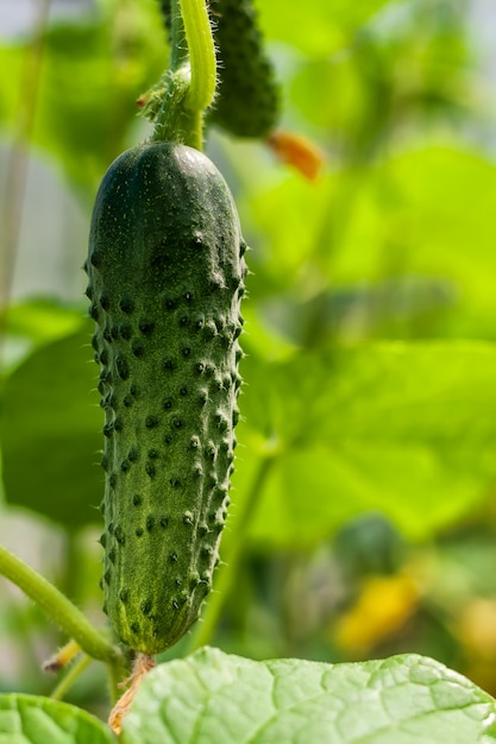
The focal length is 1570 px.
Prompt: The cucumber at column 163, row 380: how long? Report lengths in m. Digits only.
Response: 0.110

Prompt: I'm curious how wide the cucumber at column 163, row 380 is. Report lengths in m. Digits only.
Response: 0.030

